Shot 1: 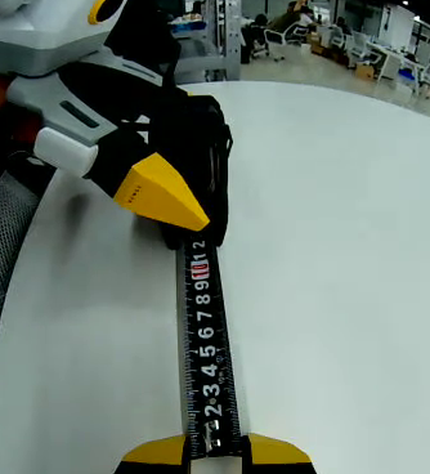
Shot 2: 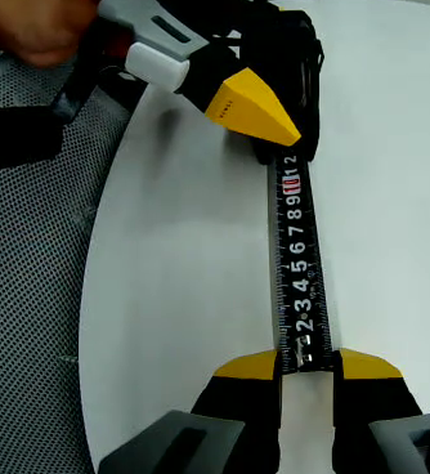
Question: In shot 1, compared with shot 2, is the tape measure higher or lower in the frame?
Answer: lower

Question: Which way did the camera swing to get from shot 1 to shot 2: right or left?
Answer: left

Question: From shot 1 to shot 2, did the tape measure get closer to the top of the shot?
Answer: yes

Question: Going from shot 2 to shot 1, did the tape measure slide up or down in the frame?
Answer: down

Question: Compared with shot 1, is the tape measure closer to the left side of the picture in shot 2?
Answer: no

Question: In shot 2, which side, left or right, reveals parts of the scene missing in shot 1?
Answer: left

